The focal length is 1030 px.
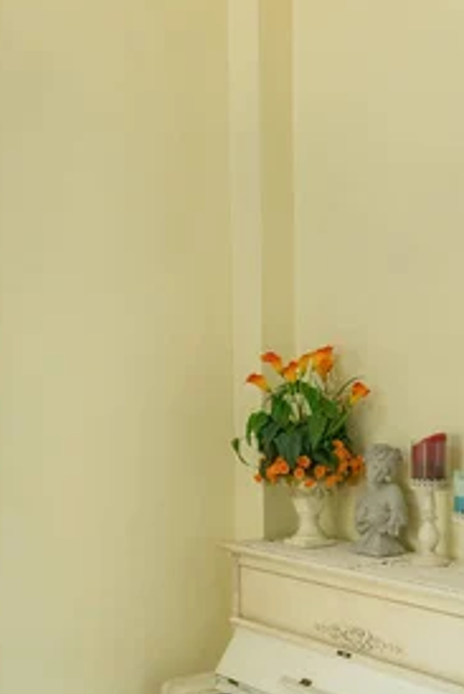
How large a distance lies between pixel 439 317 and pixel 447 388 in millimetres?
179

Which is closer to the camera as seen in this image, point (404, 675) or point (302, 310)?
point (404, 675)

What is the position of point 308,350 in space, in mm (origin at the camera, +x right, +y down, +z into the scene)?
(222, 13, 3011)

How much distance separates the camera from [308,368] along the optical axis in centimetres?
286

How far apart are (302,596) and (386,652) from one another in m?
0.32

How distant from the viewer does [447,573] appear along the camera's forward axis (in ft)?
7.74

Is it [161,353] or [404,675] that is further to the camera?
[161,353]

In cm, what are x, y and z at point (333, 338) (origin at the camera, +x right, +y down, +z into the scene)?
(29, -2, 291)

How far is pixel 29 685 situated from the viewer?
2.67 m

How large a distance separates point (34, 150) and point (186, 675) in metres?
1.54

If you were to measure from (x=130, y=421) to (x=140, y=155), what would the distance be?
751mm

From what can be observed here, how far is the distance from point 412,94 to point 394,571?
47.6 inches

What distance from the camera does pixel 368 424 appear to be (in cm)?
280

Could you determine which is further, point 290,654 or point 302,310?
point 302,310

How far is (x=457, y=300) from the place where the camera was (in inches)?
99.8

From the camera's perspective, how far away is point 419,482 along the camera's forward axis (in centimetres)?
249

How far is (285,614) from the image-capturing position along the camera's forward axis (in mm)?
2666

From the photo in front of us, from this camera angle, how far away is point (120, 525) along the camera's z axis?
2855 millimetres

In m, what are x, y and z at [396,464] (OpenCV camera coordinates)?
(0.42, 0.30, 2.62)

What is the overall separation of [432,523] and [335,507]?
47 centimetres

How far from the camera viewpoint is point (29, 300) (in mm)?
2727
